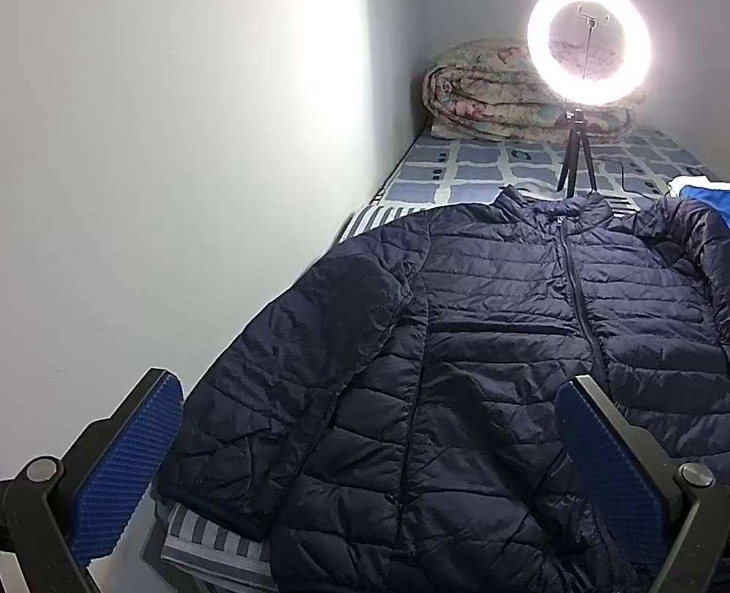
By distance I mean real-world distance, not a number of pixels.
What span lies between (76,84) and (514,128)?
54.53 inches

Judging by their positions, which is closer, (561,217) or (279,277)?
(279,277)

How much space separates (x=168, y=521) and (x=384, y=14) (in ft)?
3.674

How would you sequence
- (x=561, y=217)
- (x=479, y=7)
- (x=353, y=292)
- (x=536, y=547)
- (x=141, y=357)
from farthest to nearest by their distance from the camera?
(x=479, y=7) > (x=561, y=217) > (x=353, y=292) > (x=141, y=357) > (x=536, y=547)

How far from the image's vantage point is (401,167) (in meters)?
1.211

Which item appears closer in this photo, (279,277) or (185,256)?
(185,256)

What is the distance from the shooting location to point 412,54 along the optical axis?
129.8cm

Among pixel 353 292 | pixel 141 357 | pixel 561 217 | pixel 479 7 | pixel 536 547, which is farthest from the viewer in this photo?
pixel 479 7

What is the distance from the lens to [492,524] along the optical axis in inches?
12.29

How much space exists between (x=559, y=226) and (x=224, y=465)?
0.688 meters

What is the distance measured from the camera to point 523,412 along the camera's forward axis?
0.406 meters

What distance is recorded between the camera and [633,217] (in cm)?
73.5

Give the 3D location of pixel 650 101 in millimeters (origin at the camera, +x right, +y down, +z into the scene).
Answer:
(1256, -814, 1537)

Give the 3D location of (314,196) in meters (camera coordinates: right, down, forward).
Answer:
(-0.082, -0.161, 0.707)

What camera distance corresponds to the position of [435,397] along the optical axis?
451mm

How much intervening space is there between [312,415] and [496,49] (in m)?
1.408

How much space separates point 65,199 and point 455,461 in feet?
1.253

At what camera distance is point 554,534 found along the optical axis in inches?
11.42

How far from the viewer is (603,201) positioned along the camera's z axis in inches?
30.88

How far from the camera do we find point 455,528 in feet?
1.034

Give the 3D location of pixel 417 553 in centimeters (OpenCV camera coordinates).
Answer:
(4.0, 19.8, 30.3)

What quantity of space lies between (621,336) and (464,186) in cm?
65.7
